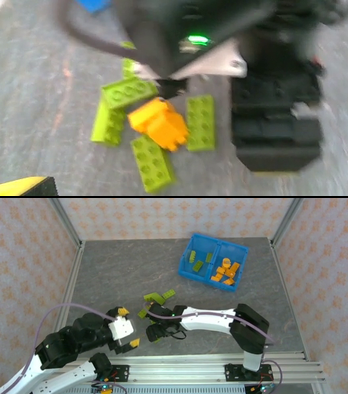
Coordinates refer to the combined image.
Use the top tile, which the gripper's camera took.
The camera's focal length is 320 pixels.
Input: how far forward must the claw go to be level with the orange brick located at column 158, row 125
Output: ~22.4 cm
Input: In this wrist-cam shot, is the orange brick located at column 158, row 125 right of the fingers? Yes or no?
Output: no
